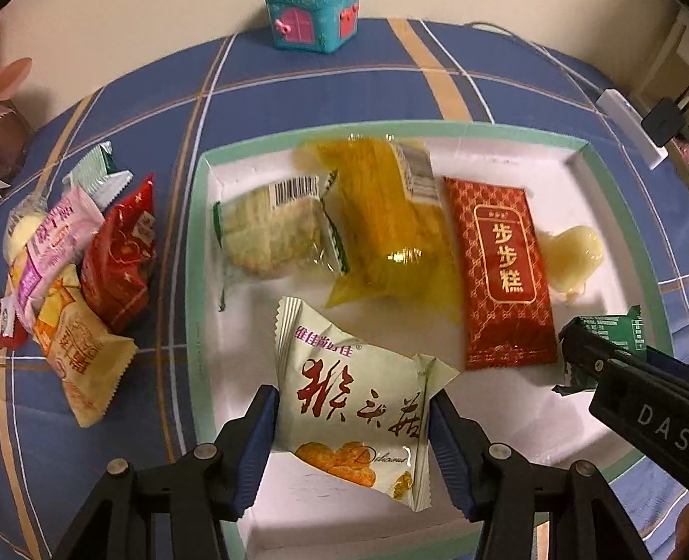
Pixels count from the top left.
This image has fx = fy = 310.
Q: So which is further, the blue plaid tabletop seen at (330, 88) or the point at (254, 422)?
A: blue plaid tabletop seen at (330, 88)
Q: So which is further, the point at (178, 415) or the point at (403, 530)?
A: point at (178, 415)
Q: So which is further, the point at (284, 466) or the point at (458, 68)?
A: point at (458, 68)
